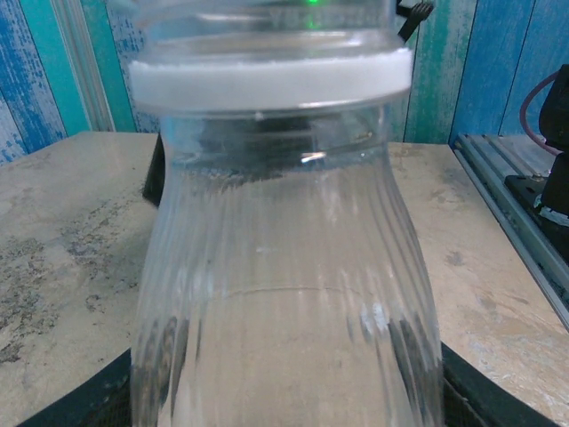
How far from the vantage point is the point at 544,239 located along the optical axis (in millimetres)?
336

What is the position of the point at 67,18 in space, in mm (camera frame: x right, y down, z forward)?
(-411, -367, 644)

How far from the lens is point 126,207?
416mm

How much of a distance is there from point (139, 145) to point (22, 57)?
24.0cm

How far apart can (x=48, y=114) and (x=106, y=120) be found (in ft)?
0.384

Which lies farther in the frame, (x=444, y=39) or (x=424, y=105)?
(x=424, y=105)

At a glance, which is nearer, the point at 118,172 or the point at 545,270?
the point at 545,270

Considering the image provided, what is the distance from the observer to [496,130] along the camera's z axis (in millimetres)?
620

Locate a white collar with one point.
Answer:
(268, 82)

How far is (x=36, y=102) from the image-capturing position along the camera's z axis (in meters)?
0.616

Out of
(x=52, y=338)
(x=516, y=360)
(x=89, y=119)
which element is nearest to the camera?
(x=516, y=360)

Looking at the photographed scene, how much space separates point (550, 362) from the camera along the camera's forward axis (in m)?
0.219

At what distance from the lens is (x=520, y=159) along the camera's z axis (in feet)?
1.712

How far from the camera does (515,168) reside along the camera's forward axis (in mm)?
492

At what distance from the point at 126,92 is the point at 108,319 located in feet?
1.991

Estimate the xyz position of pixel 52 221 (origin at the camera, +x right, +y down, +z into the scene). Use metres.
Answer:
(-0.266, 0.009, 0.390)

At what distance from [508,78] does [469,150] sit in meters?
0.144

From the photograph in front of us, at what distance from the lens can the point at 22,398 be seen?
0.679ft

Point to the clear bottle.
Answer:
[284,294]
